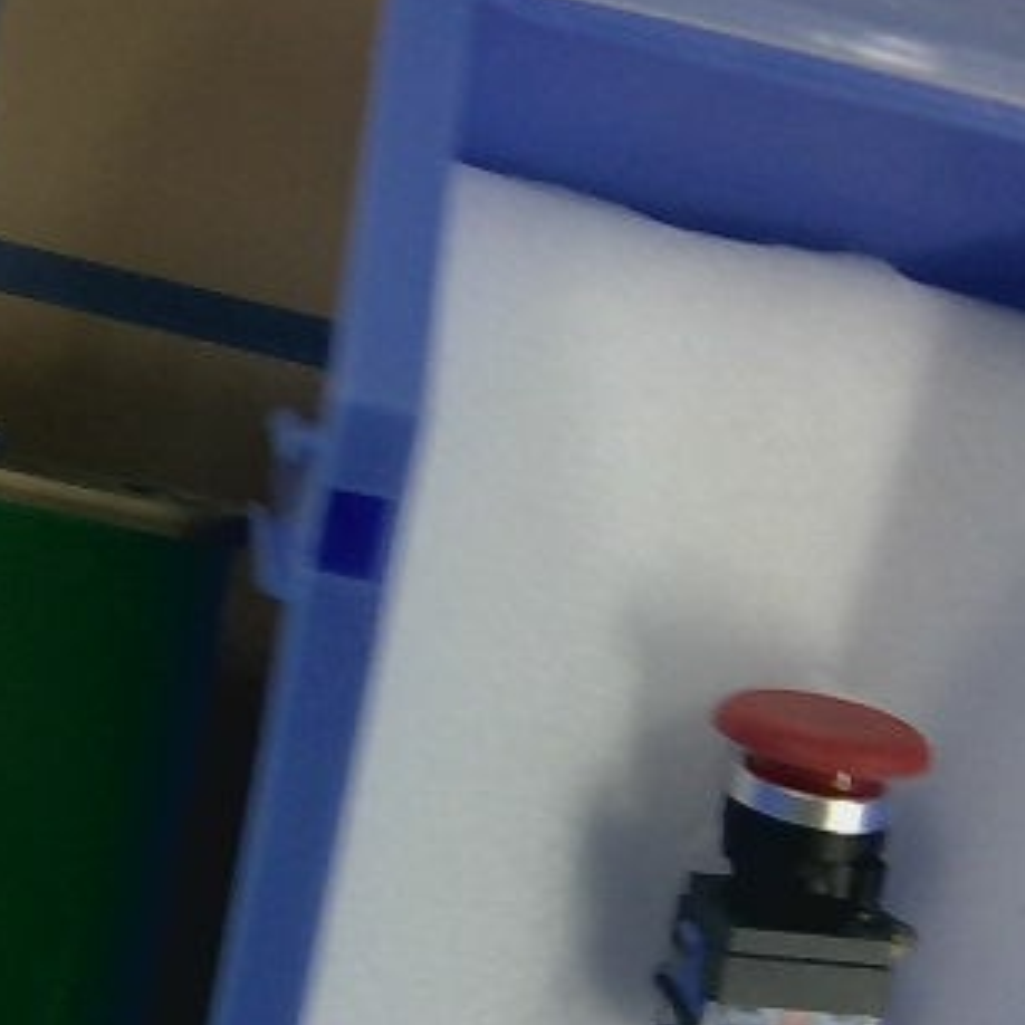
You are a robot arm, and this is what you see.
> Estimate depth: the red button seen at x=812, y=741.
about 28.1 centimeters
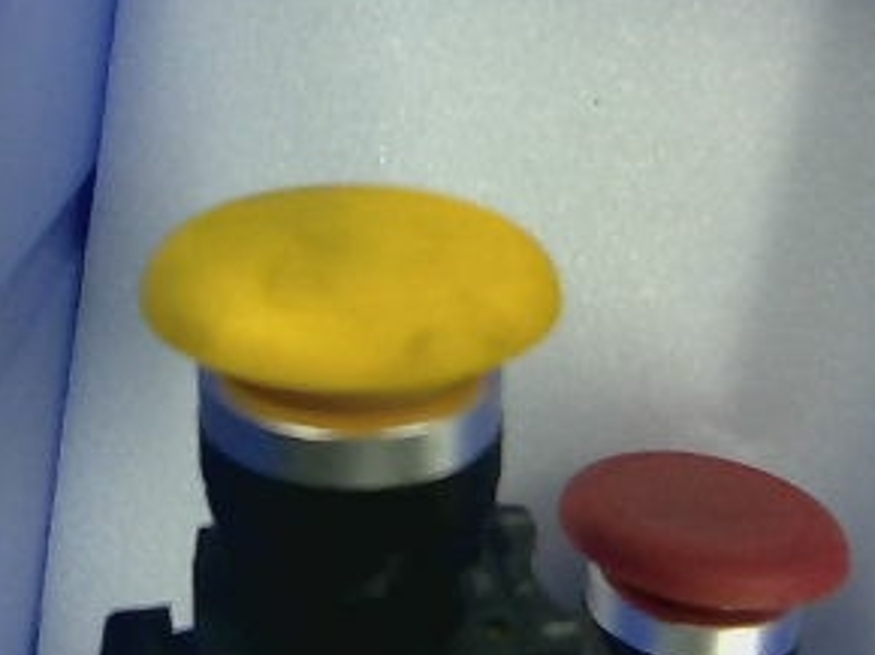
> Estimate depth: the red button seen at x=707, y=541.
about 19.3 centimeters
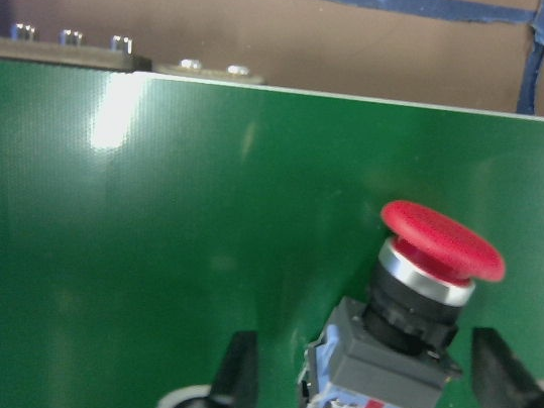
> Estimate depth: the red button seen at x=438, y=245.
about 15.3 centimeters
